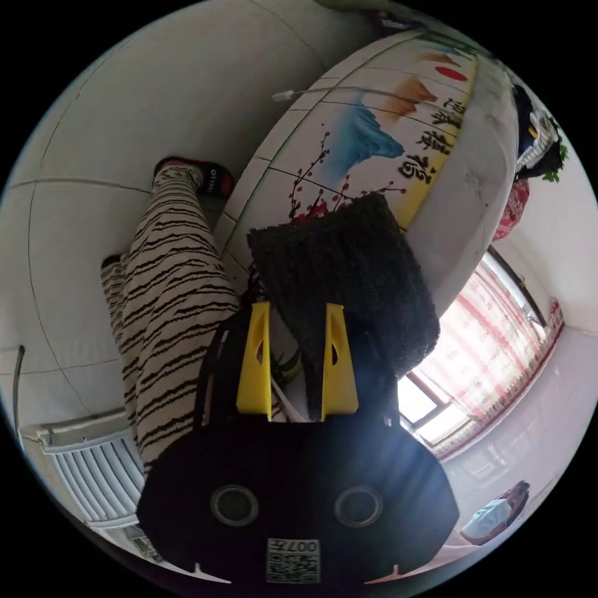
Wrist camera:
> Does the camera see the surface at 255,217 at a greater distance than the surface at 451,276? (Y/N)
Y.
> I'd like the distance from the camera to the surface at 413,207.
About 298mm.
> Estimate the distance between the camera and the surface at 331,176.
About 361mm.
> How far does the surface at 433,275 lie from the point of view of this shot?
About 298mm.
